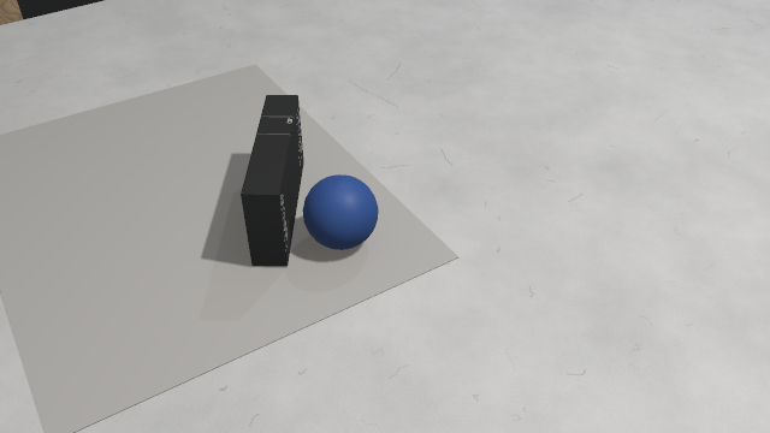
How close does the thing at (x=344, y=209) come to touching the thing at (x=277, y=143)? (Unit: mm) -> 8
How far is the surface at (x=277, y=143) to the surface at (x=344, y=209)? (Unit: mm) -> 53
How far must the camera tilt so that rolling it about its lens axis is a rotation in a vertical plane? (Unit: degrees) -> 39
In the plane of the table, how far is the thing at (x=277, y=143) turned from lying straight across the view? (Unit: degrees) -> 90
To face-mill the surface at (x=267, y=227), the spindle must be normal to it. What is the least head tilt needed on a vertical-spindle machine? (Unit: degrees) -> 90
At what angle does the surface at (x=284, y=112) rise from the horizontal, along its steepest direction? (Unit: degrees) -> 0
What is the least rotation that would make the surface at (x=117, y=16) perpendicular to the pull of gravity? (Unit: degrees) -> 0
